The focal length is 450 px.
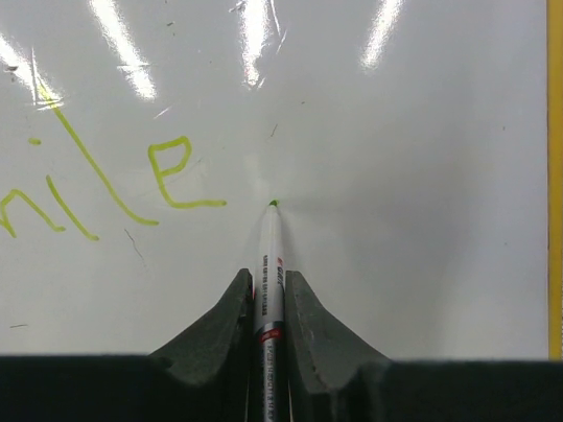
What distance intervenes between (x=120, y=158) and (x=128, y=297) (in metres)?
0.07

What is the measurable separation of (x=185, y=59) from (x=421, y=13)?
0.288ft

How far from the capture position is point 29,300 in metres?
0.23

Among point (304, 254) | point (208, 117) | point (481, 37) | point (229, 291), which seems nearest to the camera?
point (229, 291)

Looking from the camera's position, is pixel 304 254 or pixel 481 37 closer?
pixel 481 37

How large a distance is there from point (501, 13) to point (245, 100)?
0.10 meters

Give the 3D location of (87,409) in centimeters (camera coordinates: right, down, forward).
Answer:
(-1.4, 1.4, 3.1)

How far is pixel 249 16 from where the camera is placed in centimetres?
16.6

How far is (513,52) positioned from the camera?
164 mm

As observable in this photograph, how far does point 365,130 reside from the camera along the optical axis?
7.07 inches

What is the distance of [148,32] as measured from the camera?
0.17m

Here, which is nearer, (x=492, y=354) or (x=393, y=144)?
(x=393, y=144)

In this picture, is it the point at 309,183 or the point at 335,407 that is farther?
the point at 309,183

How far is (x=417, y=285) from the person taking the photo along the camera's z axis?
0.21 m

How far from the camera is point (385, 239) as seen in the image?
0.655 ft

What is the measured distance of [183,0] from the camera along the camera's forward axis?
0.17 meters

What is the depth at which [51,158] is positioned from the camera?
0.20m

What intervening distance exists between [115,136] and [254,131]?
0.06 meters

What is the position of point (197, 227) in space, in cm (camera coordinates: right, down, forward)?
(-3.8, 0.8, 20.7)

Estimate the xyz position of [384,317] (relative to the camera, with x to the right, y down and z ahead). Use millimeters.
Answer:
(50, 52, 218)

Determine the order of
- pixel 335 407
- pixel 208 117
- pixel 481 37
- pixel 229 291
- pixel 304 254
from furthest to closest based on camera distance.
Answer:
pixel 304 254
pixel 208 117
pixel 481 37
pixel 229 291
pixel 335 407

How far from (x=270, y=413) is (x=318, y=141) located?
115mm

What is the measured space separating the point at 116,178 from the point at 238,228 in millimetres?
58
